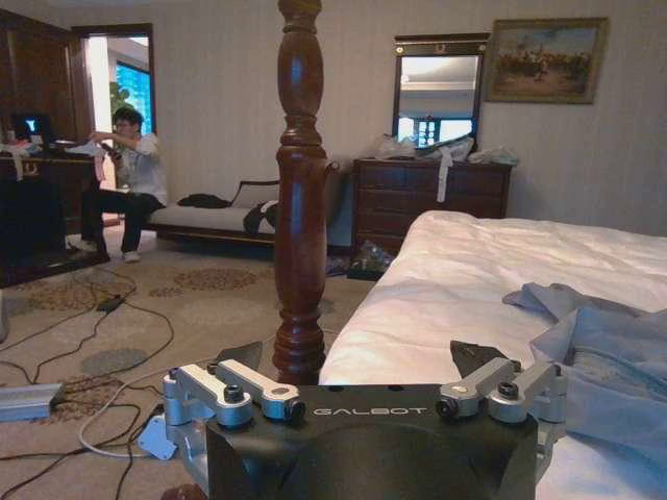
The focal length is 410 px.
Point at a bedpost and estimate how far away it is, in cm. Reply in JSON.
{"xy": [302, 156], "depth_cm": 70.4}
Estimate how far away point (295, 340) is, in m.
0.77
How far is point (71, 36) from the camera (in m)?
4.04
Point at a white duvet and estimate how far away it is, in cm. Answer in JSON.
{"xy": [460, 260], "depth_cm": 78.7}
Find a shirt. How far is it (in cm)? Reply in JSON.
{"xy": [142, 172], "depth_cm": 338.8}
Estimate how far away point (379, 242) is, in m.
3.30
